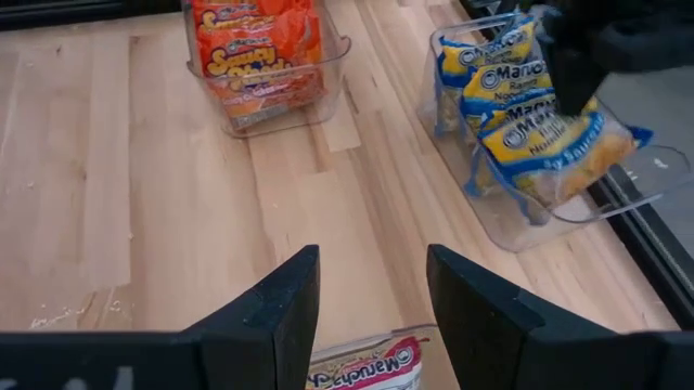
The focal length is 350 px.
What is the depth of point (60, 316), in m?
0.329
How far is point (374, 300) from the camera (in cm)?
35.8
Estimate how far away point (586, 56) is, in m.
0.239
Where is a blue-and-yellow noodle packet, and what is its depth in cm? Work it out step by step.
Pixel: (553, 151)
Edge pixels: (502, 180), (615, 121)
Apparent size = √((615 − 502)² + (180 − 121)²) = 127 px
Real size ≈ 12.8 cm
Distance = focal length × real size ÷ apparent size = 350 × 12.8 ÷ 127 = 35.3 cm
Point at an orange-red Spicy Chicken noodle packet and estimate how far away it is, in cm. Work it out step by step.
Pixel: (258, 34)
Edge pixels: (201, 65), (320, 57)
Apparent size = √((320 − 201)² + (65 − 57)²) = 119 px
Real size ≈ 13.6 cm
Distance = focal length × real size ÷ apparent size = 350 × 13.6 ÷ 119 = 40.0 cm
